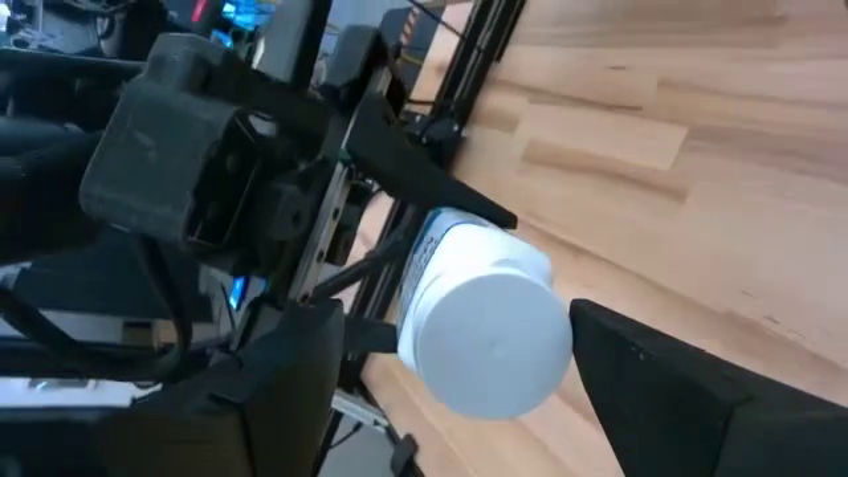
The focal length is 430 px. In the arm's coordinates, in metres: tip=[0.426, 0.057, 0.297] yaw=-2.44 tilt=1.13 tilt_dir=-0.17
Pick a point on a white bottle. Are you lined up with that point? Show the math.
White bottle: pixel (484, 325)
Where the gripper would land, going straight down: (462, 314)
Gap right in the picture: about 0.004 m
Gap up in the picture: about -0.003 m
Picture right, in the arm's axes = (cos(yaw), sin(yaw)) = (cos(-2.44), sin(-2.44)) = (-0.764, -0.645)
Picture up, in the arm's axes = (-sin(yaw), cos(yaw)) = (0.645, -0.764)
Move = gap right * picture right + gap up * picture up = 0.004 * (-0.764, -0.645) + (-0.003) * (0.645, -0.764) = (-0.005, 0.000) m
Target = tip + move = (0.426, 0.057) + (-0.005, 0.000) = (0.421, 0.057) m
Length of the move = sqrt((-0.005)^2 + 0.000^2) = 0.005 m
Lined up (within 0.02 m)? 0.005 < 0.02, so yes
